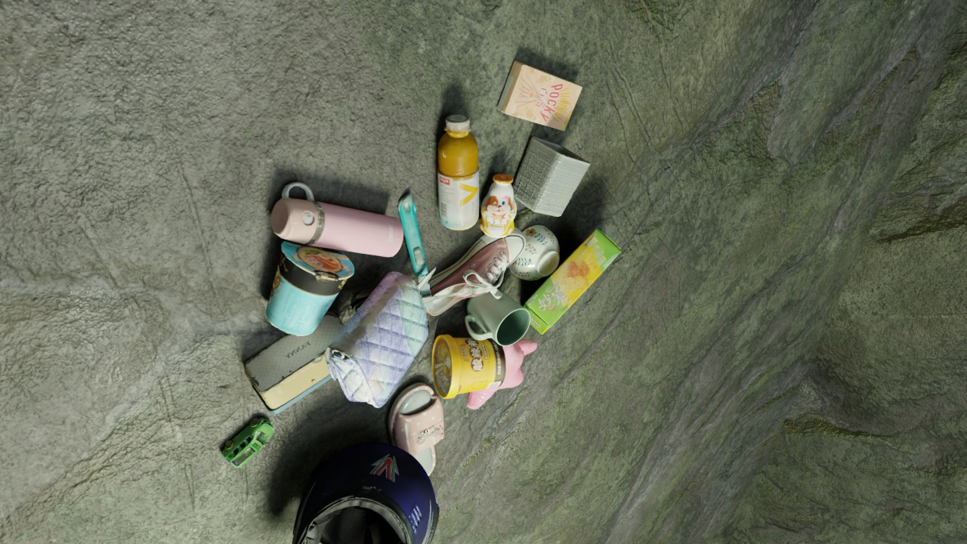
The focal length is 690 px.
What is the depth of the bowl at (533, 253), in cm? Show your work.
Edges: (534, 225), (534, 280)
Physical size across the view ≈ 10.9 cm
Size in the image = 280 − 225 = 55 px
Distance from the camera = focal length × physical size / size in the image = 690 × 10.9 / 55 = 136.7 cm
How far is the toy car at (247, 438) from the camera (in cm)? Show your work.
Edges: (226, 460), (270, 421)
Physical size across the view ≈ 9.7 cm
Size in the image = √((270 − 226)² + (460 − 421)²) = 59 px
Distance from the camera = focal length × physical size / size in the image = 690 × 9.7 / 59 = 113.4 cm
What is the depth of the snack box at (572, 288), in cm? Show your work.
Edges: (611, 240), (530, 324)
Physical size across the view ≈ 23.4 cm
Size in the image = √((611 − 530)² + (324 − 240)²) = 117 px
Distance from the camera = focal length × physical size / size in the image = 690 × 23.4 / 117 = 138.0 cm
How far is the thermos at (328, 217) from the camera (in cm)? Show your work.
Edges: (274, 204), (399, 251)
Physical size across the view ≈ 19.9 cm
Size in the image = √((399 − 274)² + (251 − 204)²) = 134 px
Distance from the camera = focal length × physical size / size in the image = 690 × 19.9 / 134 = 102.5 cm
